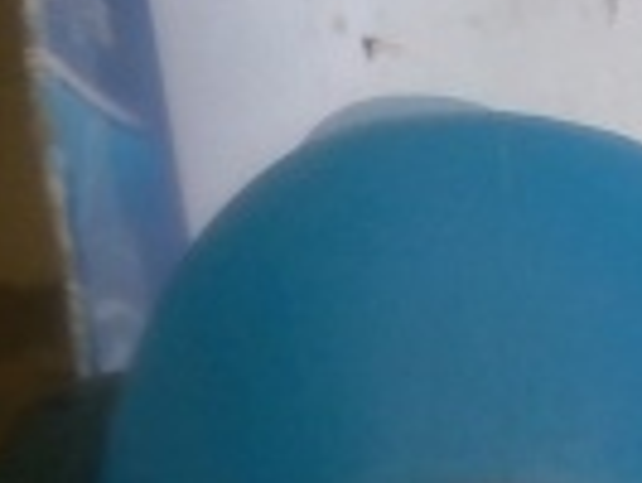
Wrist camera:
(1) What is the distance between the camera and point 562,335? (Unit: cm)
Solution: 7.4
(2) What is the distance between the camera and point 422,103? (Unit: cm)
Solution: 40.5
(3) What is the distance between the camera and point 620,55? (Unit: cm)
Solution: 40.3
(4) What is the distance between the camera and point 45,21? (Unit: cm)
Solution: 24.5
